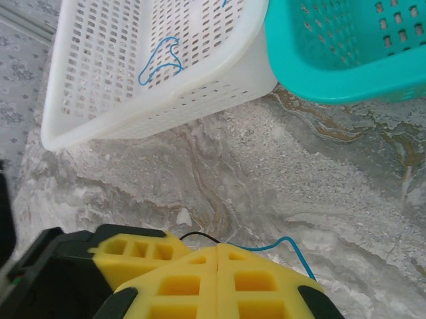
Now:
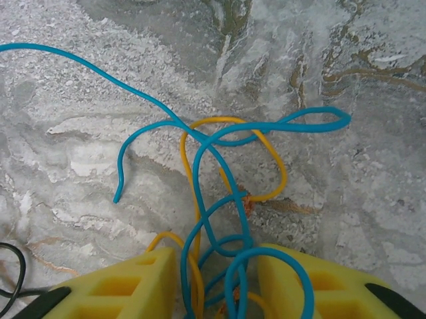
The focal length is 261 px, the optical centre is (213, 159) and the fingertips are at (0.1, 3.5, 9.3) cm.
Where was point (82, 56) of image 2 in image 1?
[304, 175]
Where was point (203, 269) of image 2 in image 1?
out of view
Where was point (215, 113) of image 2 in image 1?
[404, 220]
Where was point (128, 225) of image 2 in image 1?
[344, 285]
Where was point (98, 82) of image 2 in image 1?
[316, 192]
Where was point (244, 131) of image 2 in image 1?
out of view
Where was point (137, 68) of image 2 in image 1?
[342, 185]
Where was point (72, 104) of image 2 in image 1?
[300, 205]
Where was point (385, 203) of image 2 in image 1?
out of view
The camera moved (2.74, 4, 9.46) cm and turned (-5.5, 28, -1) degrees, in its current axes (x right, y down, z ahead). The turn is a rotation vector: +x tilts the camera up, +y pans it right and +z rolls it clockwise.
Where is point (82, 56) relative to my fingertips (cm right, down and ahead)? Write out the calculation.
Same point in image 1: (304, 175)
Lens distortion: small
With the camera's turn undone = (304, 175) rotated by (5.5, -28, 1) degrees = (173, 150)
Shift in y = 150 - 56 = 94 px
Pixels from centre = 150 - 159 = -9 px
Depth = (focal length · move down - pixels from centre · move ahead) / shift = (261 · 4 - (-9) · 9.46) / 94 = (1044 - (-85.14)) / 94 = 1129.14 / 94 = 12.0 cm
Right of the camera = (x - centre x) · depth / focal length = (82 - 213) · 12.0 / 261 = -6.0 cm
Down from the camera = (y - centre y) · depth / focal length = (56 - 159) · 12.0 / 261 = -4.7 cm
From the fingertips = (right, down, depth) - fingertips = (-6.0, -4.7, 12.0) - (0.1, 3.5, 9.3) = (-6.1, -8.2, 2.7) cm
Between the fingers? no
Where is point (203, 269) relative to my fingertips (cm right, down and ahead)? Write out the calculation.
Same point in image 1: out of view, so can't triangulate
Depth ≈ 9.8 cm
Right of the camera = (x - centre x) · depth / focal length = (203 - 213) · 9.8 / 261 = -0.4 cm
Down from the camera = (y - centre y) · depth / focal length = (269 - 159) · 9.8 / 261 = 4.1 cm
From the fingertips = (right, down, depth) - fingertips = (-0.4, 4.1, 9.8) - (0.1, 3.5, 9.3) = (-0.5, 0.6, 0.5) cm
Between the fingers? yes
